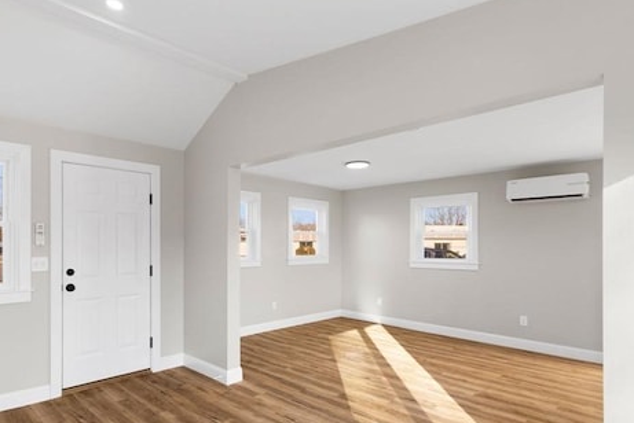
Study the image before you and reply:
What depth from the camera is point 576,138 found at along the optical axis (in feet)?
13.3

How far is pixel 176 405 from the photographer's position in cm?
305

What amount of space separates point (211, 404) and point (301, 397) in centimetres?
81

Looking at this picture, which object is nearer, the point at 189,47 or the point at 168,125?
the point at 189,47

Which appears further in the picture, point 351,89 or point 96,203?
point 96,203

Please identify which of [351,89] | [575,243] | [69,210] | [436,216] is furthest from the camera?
[436,216]

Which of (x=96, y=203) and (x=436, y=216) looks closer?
(x=96, y=203)

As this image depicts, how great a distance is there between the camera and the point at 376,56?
107 inches

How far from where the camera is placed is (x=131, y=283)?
149 inches

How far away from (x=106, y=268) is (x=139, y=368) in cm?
113

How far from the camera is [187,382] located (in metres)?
3.57

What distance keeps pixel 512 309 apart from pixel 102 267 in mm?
5153

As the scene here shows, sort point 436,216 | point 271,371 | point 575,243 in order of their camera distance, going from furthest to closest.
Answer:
point 436,216 > point 575,243 > point 271,371

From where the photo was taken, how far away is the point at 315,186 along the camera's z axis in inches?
272

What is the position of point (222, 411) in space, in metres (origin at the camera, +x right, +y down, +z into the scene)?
(-0.79, 1.66, 2.98)

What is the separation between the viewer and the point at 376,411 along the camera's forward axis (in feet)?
10.2

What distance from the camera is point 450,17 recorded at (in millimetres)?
2422

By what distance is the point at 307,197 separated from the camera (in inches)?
266

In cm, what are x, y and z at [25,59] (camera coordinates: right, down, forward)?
(-213, -110, 272)

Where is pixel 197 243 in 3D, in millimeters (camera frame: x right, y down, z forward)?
(-1309, 360, 4041)

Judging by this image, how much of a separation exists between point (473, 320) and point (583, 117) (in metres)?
3.25

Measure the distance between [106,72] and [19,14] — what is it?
66 cm

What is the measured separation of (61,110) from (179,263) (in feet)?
6.11
